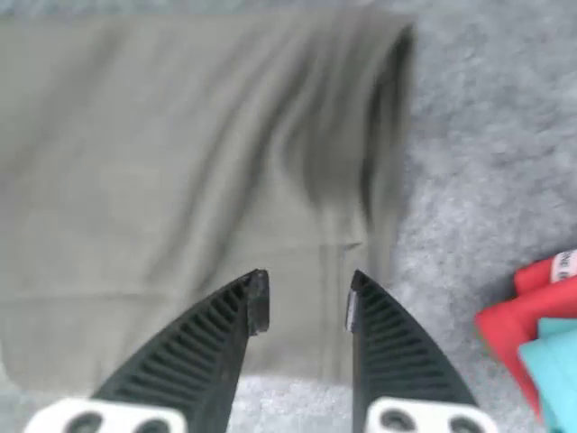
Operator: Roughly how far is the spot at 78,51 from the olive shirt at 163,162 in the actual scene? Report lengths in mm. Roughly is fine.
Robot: 49
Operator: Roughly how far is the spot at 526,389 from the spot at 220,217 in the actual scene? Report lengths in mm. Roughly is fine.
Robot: 147
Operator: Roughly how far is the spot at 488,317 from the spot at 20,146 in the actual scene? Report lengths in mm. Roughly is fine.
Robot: 209
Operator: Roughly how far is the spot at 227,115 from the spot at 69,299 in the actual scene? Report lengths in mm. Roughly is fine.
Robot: 123
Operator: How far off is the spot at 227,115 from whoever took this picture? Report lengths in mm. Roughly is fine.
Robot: 159
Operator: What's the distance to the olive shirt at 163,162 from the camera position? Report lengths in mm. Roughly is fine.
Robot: 168
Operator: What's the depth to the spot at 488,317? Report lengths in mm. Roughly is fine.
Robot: 178
